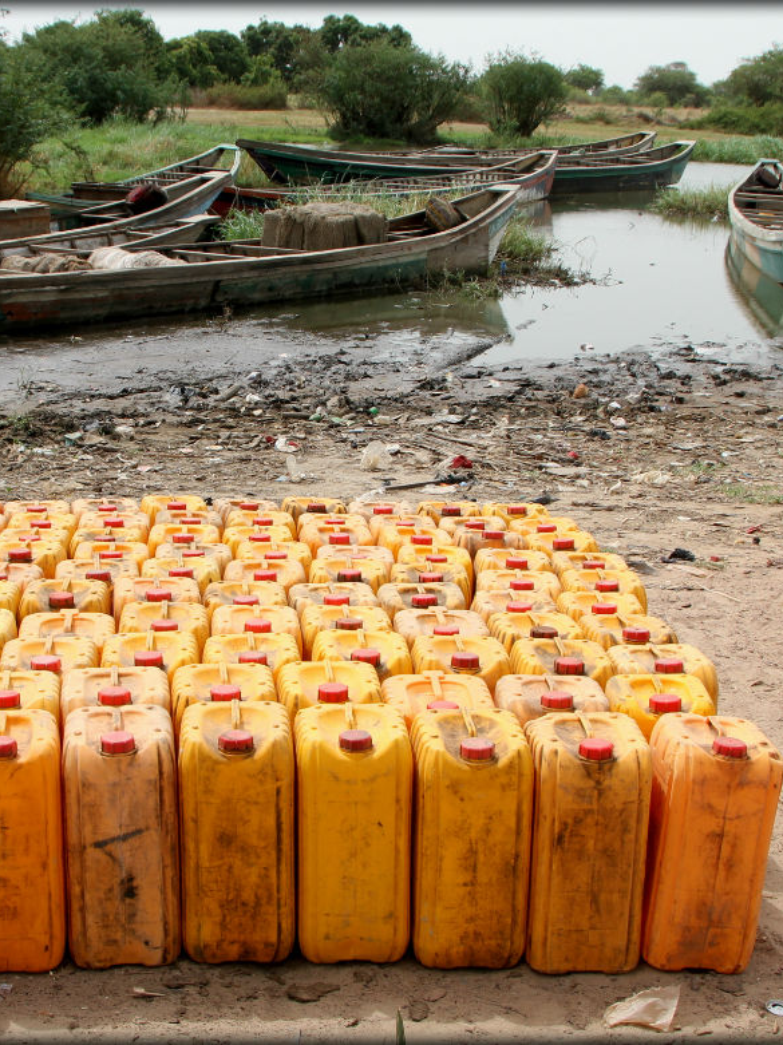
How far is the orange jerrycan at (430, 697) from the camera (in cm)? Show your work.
Edges: (384, 701), (485, 682)
Physical size: about 28.8 cm
Apparent size = sqrt((485 - 384)^2 + (701 - 682)^2) = 103 px
Focal length: about 1200 px
Distance = focal length * physical size / apparent size = 1200 * 28.8 / 103 = 335.5 cm
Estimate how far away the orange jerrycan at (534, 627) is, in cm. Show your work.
Edges: (490, 635), (572, 619)
Physical size: about 27.0 cm
Apparent size = sqrt((572 - 490)^2 + (635 - 619)^2) = 84 px
Distance = focal length * physical size / apparent size = 1200 * 27.0 / 84 = 385.7 cm
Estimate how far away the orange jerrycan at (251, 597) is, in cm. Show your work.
Edges: (204, 596), (286, 591)
Physical size: about 28.7 cm
Apparent size = sqrt((286 - 204)^2 + (596 - 591)^2) = 82 px
Distance = focal length * physical size / apparent size = 1200 * 28.7 / 82 = 420.0 cm
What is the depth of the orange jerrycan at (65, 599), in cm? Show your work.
Edges: (21, 597), (110, 595)
Physical size: about 30.6 cm
Apparent size = sqrt((110 - 21)^2 + (597 - 595)^2) = 89 px
Distance = focal length * physical size / apparent size = 1200 * 30.6 / 89 = 412.6 cm
